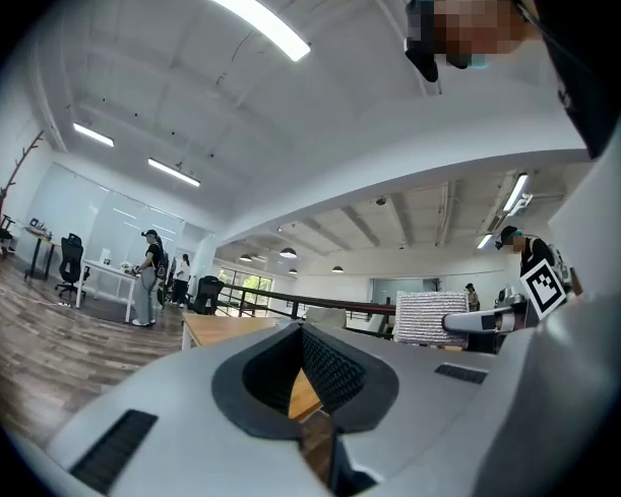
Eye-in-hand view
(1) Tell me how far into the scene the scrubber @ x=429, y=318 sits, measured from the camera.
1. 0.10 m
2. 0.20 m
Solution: 2.
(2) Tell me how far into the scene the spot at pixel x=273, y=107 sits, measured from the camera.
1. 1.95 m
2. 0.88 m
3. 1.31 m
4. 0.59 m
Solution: 1.
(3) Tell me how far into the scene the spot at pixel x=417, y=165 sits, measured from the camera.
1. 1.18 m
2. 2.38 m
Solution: 1.
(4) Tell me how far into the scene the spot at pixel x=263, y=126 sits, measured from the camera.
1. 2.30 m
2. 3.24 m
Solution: 1.
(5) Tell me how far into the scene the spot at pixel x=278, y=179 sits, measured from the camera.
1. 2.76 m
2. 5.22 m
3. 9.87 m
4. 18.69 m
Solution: 1.
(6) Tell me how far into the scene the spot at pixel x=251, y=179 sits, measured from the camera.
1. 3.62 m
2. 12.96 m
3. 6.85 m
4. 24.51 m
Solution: 1.
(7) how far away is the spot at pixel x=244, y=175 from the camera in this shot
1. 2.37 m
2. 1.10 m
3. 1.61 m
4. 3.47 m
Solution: 4.
